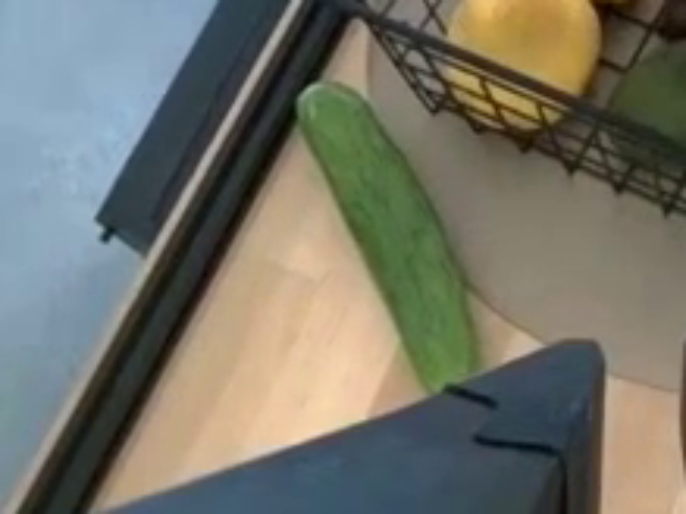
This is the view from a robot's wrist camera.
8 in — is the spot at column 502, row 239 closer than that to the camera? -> nope
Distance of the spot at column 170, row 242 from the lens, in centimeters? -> Approximately 52.0 cm.
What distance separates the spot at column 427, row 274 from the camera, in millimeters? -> Around 457 mm.
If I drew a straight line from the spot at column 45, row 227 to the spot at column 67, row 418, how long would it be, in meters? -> Best guess: 1.056 m.
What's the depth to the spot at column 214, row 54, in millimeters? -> Looks like 1022 mm.
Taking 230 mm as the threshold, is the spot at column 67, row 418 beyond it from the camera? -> yep
